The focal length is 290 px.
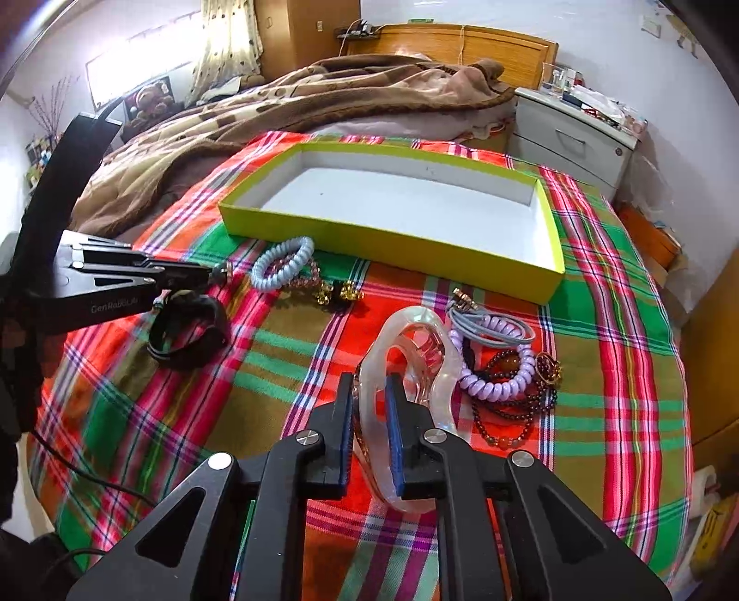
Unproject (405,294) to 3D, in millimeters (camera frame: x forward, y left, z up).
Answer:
(186, -25, 10)

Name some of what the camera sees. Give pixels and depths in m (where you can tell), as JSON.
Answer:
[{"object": "box", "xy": [393, 241], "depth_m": 0.181}, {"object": "clear clip", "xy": [416, 333]}]

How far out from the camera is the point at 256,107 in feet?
2.262

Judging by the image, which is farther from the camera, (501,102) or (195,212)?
(501,102)

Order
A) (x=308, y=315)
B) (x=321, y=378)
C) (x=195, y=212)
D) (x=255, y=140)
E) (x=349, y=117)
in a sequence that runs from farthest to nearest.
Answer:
1. (x=349, y=117)
2. (x=255, y=140)
3. (x=195, y=212)
4. (x=308, y=315)
5. (x=321, y=378)

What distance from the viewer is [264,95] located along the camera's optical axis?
83.6 cm

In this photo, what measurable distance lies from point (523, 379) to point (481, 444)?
4.0cm

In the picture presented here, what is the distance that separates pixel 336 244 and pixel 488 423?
0.155 m

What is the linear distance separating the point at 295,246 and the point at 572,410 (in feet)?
0.720

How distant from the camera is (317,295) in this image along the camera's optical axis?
183 mm

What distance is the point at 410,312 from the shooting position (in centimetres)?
13.3

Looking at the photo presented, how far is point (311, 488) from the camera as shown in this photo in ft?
0.208

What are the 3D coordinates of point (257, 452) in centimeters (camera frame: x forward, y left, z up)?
(12.6, 5.7, -7.3)

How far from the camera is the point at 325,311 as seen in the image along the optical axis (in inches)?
7.07

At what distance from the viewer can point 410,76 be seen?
833mm

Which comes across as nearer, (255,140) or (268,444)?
(268,444)

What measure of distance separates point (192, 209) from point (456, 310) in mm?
310

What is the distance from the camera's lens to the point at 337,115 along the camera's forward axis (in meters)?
0.503
